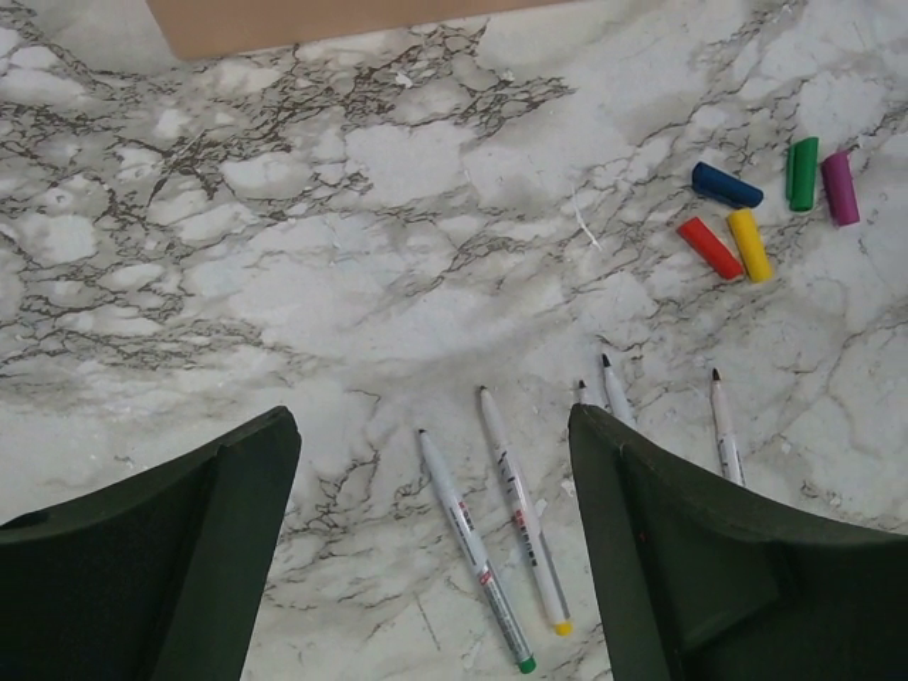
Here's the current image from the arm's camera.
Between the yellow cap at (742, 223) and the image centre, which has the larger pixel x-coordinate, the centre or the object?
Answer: The object.
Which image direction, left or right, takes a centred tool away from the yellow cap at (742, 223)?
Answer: Left.
